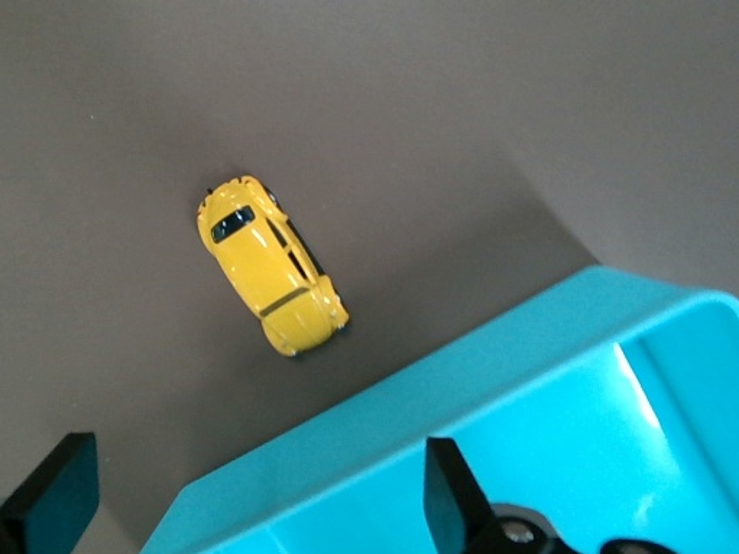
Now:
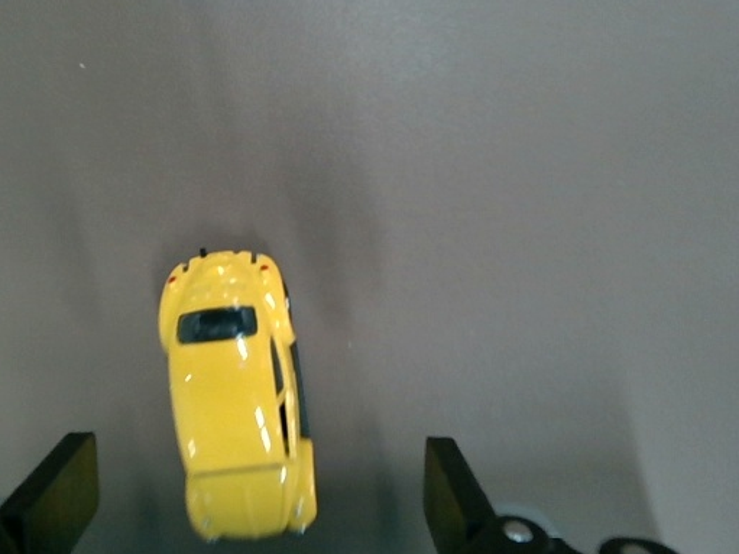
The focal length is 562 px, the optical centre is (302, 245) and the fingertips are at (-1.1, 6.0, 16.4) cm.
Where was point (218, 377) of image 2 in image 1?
[250, 254]
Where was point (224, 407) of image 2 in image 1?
[258, 269]
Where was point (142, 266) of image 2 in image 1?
[180, 215]
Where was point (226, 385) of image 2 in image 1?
[253, 256]
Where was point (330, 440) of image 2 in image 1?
[339, 270]
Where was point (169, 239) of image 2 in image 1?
[188, 192]
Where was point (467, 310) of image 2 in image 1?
[386, 153]
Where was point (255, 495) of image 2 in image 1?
[301, 313]
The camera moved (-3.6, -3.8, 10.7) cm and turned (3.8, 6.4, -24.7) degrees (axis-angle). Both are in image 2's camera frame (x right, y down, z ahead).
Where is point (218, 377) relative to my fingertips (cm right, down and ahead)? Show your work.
Match in image 1: (250, 254)
Lens distortion: small
Corrected for the turn = (250, 254) rotated by (-3.8, -6.4, 24.7) degrees = (181, 254)
Parallax in y = 254 − 377 = -123 px
Pixels from centre = 254 − 245 = 9 px
Depth = (focal length × move down − pixels from centre × move ahead) / parallax = (562 × (-3.8) − 9 × 10.7) / (-123) = (-2135.6 − 96.3) / (-123) = -2231.9 / (-123) = 18.1 cm
Right of the camera = (x − centre x) × depth / focal length = (218 − 302) × 18.1 / 562 = -2.7 cm
Down from the camera = (y − centre y) × depth / focal length = (377 − 245) × 18.1 / 562 = 4.3 cm
Offset = (right, down, depth) − fingertips = (-2.7, 4.3, 18.1) − (-1.1, 6.0, 16.4) = (-1.6, -1.7, 1.7) cm
Between the fingers? no
